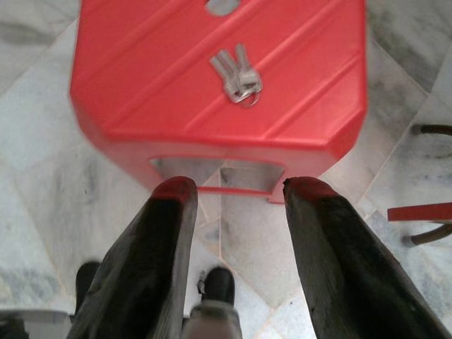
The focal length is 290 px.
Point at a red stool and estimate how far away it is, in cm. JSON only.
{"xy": [150, 99], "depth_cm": 24.4}
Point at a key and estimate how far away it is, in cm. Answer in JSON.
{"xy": [250, 81], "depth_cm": 24.3}
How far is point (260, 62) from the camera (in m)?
0.246
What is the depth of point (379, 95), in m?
0.698
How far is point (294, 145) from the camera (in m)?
0.234
